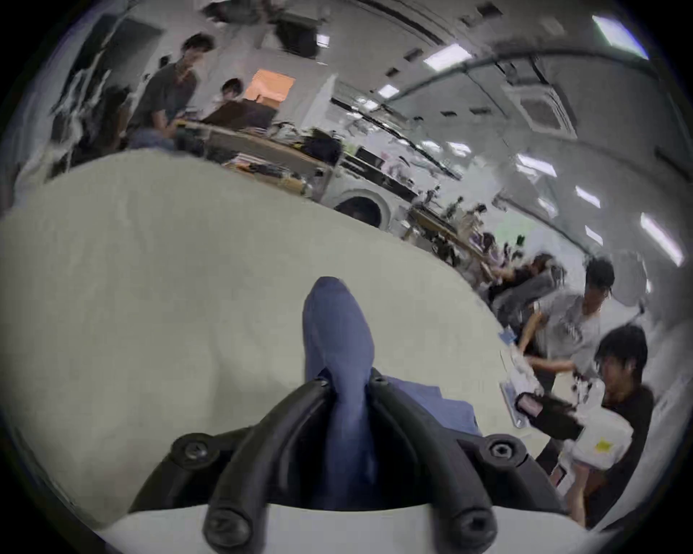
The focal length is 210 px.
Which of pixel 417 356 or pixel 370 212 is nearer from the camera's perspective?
pixel 417 356

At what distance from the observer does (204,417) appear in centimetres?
14.3

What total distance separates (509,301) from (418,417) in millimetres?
1609

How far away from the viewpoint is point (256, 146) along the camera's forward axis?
36.68 inches

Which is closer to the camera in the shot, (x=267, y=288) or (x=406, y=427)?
(x=406, y=427)

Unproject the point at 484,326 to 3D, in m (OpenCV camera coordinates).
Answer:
(0.572, 0.202, 0.715)

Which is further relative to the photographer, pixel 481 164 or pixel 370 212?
pixel 481 164

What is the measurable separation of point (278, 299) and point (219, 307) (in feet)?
0.327

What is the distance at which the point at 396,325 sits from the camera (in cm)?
43.7

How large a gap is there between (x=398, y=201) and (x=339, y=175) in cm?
43.4

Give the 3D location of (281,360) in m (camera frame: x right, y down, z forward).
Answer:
(-0.086, 0.109, 0.249)

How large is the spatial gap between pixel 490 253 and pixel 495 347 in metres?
1.888

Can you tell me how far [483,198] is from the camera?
5438 mm

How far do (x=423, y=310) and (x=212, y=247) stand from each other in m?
0.551

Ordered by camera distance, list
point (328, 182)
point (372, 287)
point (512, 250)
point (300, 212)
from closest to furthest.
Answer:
point (372, 287) → point (300, 212) → point (328, 182) → point (512, 250)

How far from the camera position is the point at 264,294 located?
0.327m

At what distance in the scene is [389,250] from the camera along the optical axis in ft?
2.842

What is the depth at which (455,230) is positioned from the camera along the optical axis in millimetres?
1527

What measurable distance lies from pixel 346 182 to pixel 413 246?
569 millimetres

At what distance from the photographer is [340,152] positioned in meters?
1.109

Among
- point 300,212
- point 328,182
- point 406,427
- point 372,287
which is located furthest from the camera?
point 328,182

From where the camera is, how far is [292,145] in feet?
3.480

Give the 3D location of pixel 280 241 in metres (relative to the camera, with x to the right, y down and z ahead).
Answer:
(-0.165, -0.091, 0.489)
